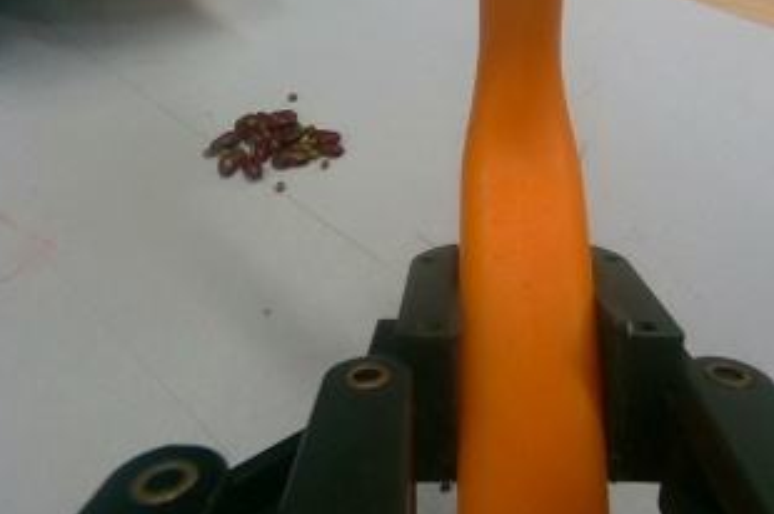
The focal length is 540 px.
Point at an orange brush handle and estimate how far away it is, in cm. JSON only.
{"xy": [530, 402], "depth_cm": 7.9}
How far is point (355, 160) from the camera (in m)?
0.27
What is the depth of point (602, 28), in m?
0.35
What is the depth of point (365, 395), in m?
0.07
